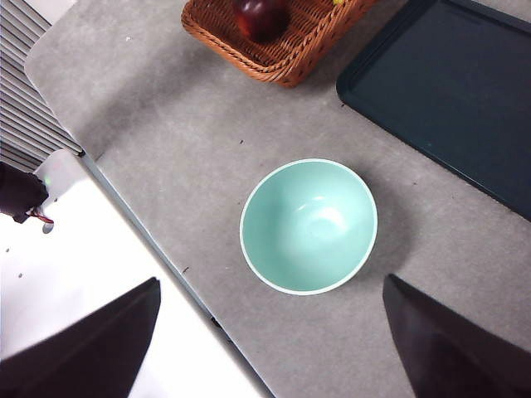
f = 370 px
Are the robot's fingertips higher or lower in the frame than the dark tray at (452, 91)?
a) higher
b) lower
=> b)
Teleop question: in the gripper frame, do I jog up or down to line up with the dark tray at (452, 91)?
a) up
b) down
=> a)
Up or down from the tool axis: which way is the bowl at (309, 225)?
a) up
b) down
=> b)
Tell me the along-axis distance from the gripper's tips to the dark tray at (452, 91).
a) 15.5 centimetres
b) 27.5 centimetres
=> b)
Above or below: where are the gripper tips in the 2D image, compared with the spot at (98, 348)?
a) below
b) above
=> b)
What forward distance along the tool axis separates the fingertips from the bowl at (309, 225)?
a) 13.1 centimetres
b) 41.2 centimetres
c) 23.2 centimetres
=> c)
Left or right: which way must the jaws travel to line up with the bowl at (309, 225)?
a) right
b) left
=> a)
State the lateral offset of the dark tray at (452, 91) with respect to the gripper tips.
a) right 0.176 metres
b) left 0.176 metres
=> a)
